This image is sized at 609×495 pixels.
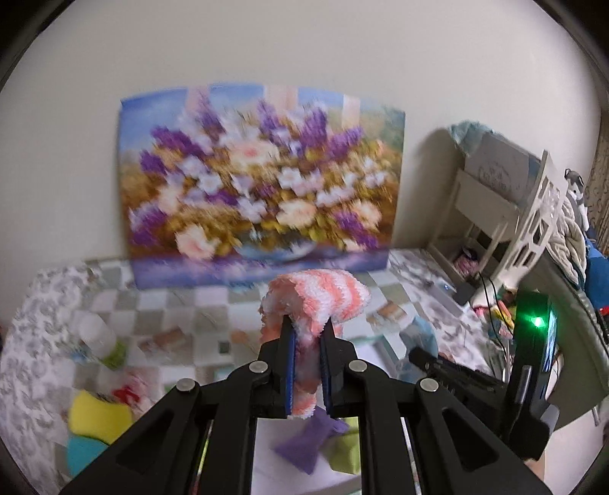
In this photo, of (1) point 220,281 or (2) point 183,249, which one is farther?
(1) point 220,281

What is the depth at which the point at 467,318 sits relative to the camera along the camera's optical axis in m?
0.475

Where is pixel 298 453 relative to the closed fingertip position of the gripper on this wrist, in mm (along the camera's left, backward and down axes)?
(7, -104, 222)

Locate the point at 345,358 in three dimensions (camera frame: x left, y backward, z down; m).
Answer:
(-0.016, -0.083, 0.037)

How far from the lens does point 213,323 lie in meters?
0.394

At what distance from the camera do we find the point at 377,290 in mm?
511

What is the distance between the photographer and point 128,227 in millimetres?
359

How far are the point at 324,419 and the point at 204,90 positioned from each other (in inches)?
21.67

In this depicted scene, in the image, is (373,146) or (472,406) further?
(373,146)

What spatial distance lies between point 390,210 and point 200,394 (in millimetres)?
528

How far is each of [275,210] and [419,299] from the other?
1.278 ft

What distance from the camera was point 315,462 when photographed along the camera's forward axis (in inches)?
8.93

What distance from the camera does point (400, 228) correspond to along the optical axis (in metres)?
0.641

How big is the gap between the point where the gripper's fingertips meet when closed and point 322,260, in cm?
38.2

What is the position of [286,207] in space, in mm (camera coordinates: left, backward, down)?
(34, -439, -104)

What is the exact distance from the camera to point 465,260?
70.0cm

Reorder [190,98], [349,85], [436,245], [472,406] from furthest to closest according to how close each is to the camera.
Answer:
[436,245] > [349,85] > [190,98] > [472,406]

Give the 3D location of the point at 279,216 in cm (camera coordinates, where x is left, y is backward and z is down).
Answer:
(4.6, -44.3, -8.7)

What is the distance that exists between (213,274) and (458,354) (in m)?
0.549

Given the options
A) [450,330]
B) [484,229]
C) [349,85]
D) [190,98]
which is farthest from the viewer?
[484,229]

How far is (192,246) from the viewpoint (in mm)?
415

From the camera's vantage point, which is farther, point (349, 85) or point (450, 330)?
point (450, 330)

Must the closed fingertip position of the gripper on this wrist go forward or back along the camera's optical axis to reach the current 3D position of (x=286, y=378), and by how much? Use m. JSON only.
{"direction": "back", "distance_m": 0.058}

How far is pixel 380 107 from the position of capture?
400 millimetres

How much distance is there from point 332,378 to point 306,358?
0.034 m

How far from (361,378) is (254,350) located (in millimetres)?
334

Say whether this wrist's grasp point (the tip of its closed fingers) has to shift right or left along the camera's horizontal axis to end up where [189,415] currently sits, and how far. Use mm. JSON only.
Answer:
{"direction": "left", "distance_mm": 33}
